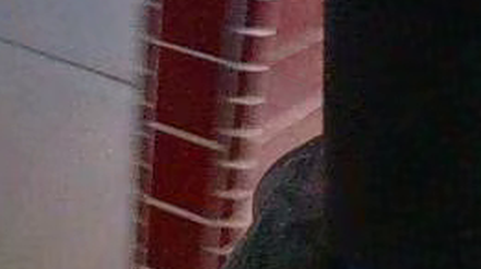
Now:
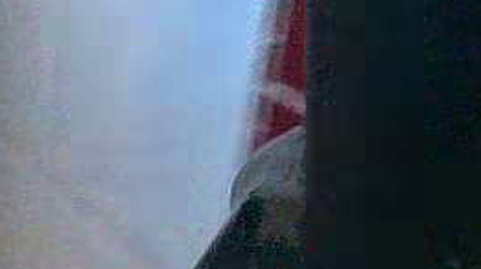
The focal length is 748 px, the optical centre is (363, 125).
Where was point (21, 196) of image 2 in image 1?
out of view
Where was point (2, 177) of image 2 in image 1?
out of view
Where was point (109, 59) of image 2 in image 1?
out of view
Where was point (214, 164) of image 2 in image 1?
out of view
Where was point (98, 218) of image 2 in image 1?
out of view
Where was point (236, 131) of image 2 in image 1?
out of view
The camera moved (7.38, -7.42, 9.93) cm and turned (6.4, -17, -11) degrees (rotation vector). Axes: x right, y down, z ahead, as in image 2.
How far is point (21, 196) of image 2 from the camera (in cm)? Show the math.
Match in image 1: out of view, so can't triangulate
Depth by eye ≈ 48.6 cm
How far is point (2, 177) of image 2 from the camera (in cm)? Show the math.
Match in image 1: out of view, so can't triangulate
Depth by eye ≈ 50.2 cm
